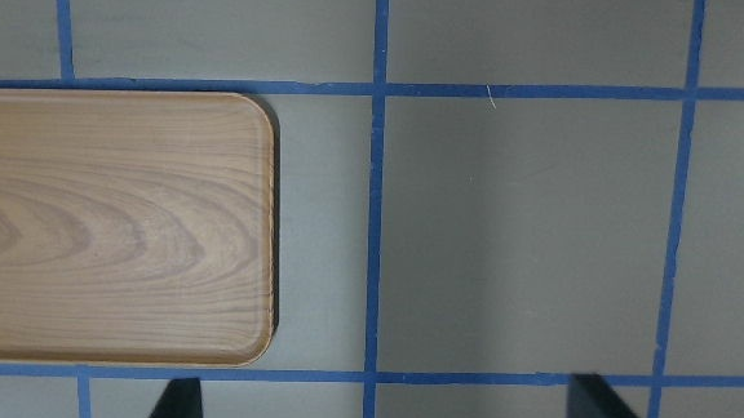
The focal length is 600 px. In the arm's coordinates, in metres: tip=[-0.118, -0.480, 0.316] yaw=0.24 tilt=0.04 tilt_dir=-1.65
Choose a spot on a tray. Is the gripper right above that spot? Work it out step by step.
Tray: pixel (85, 226)
Where the gripper would land: (355, 190)
Offset right in the picture ≈ -0.216 m
Offset up in the picture ≈ -0.026 m
Picture right, in the arm's axes = (cos(yaw), sin(yaw)) = (cos(0.24), sin(0.24)) = (0.971, 0.238)
Picture up, in the arm's axes = (-sin(yaw), cos(yaw)) = (-0.238, 0.971)
Move = offset right × picture right + offset up × picture up = -0.216 × (0.971, 0.238) + (-0.026) × (-0.238, 0.971) = (-0.204, -0.077) m
Target = tip + move = (-0.118, -0.480) + (-0.204, -0.077) = (-0.322, -0.557) m
Length of the move = √((-0.204)² + (-0.077)²) = 0.218 m
Lined up (within 0.02 m)? 0.218 ≥ 0.02, so no
